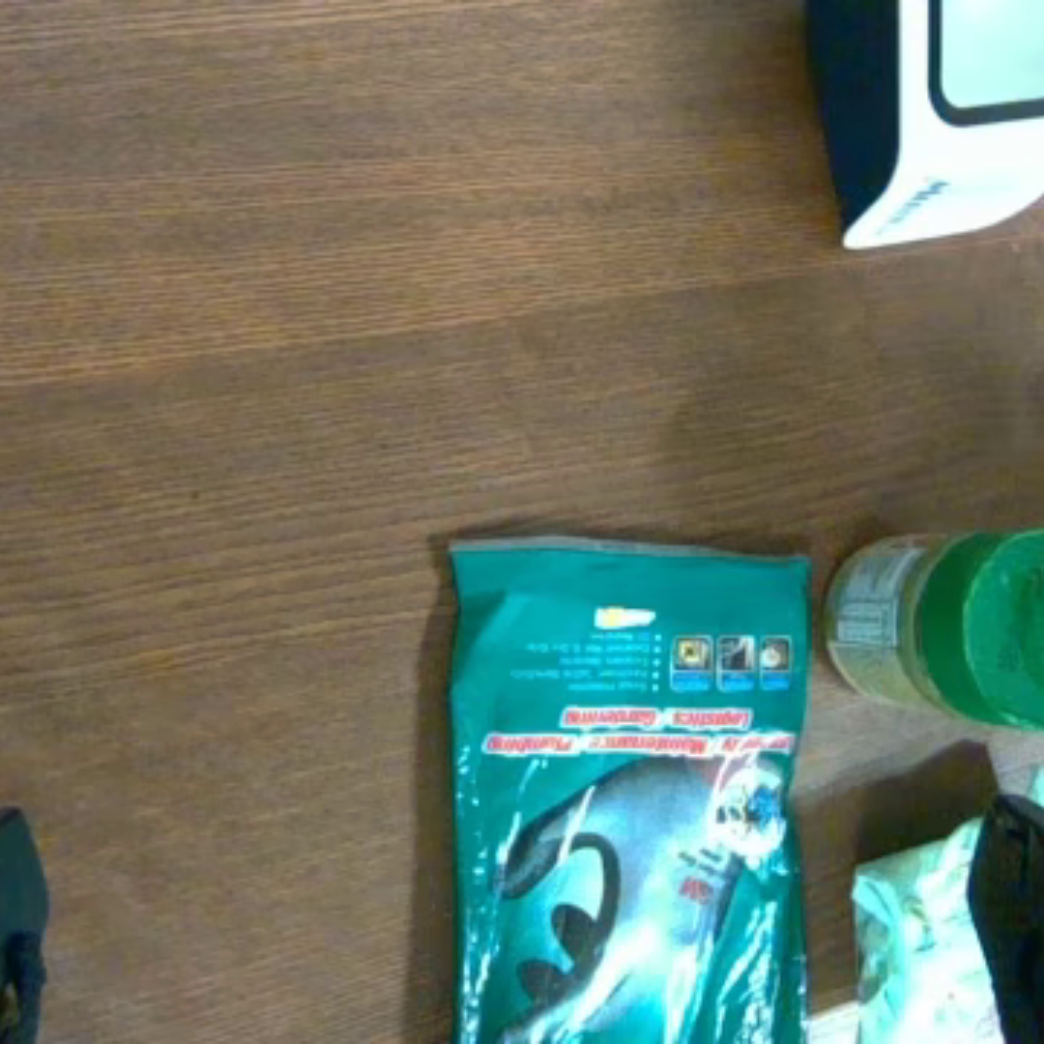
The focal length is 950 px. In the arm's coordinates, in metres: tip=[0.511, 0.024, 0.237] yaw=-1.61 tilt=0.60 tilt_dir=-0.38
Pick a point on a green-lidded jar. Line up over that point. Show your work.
Green-lidded jar: pixel (978, 619)
Where the gripper would land: (354, 684)
Offset right in the picture ≈ 0.192 m
Offset up in the picture ≈ 0.026 m
Picture right, in the arm's axes = (cos(yaw), sin(yaw)) = (cos(-1.61), sin(-1.61)) = (-0.039, -0.999)
Picture up, in the arm's axes = (-sin(yaw), cos(yaw)) = (0.999, -0.039)
Move = offset right × picture right + offset up × picture up = 0.192 × (-0.039, -0.999) + 0.026 × (0.999, -0.039) = (0.018, -0.193) m
Goal = tip + move = (0.511, 0.024) + (0.018, -0.193) = (0.529, -0.169) m
Distance to move = √(0.018² + (-0.193)²) = 0.194 m
Lined up to begin with (within 0.02 m)? 0.194 ≥ 0.02, so no
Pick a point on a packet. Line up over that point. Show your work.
Packet: pixel (630, 642)
Where the gripper would land: (354, 684)
Offset right in the picture ≈ 0.097 m
Offset up in the picture ≈ 0.016 m
Picture right, in the arm's axes = (cos(yaw), sin(yaw)) = (cos(-1.61), sin(-1.61)) = (-0.039, -0.999)
Picture up, in the arm's axes = (-sin(yaw), cos(yaw)) = (0.999, -0.039)
Move = offset right × picture right + offset up × picture up = 0.097 × (-0.039, -0.999) + 0.016 × (0.999, -0.039) = (0.012, -0.098) m
Goal = tip + move = (0.511, 0.024) + (0.012, -0.098) = (0.523, -0.074) m
Distance to move = √(0.012² + (-0.098)²) = 0.099 m
Lined up to begin with (within 0.02 m)? 0.099 ≥ 0.02, so no
